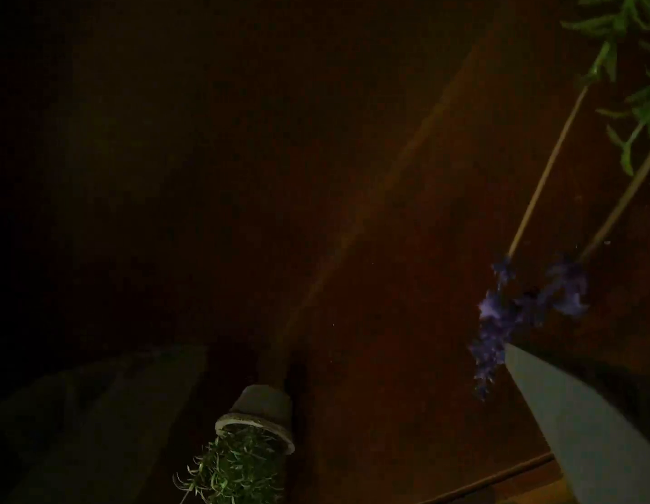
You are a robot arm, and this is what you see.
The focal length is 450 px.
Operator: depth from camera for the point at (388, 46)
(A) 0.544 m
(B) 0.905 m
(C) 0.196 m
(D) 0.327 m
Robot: D
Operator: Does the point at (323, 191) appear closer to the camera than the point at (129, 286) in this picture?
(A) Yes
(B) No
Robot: A
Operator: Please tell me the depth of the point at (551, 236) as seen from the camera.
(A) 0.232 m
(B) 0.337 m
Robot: A
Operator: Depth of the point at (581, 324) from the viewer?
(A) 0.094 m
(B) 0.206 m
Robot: B
